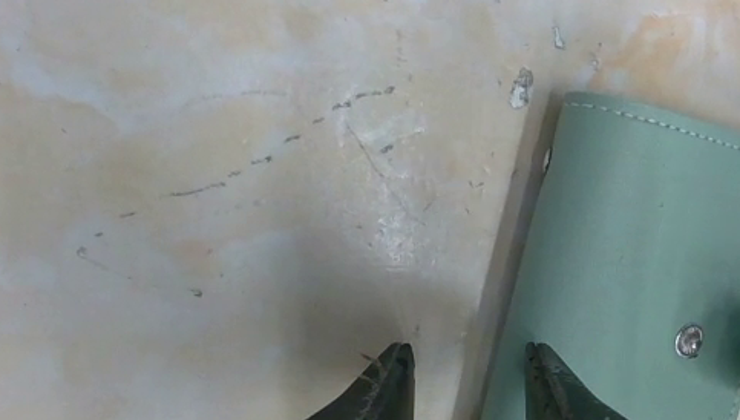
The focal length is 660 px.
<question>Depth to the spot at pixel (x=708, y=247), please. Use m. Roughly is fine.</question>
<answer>0.15 metres or so.</answer>
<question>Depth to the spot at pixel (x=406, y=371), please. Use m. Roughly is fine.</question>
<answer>0.13 metres or so.</answer>
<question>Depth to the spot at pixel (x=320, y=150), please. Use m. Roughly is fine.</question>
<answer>0.14 metres or so.</answer>
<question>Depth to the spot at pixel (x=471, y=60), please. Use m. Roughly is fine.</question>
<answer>0.15 metres or so.</answer>
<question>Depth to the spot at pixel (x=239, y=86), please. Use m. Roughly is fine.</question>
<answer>0.13 metres or so.</answer>
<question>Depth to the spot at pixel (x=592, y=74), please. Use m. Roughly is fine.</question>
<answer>0.16 metres or so.</answer>
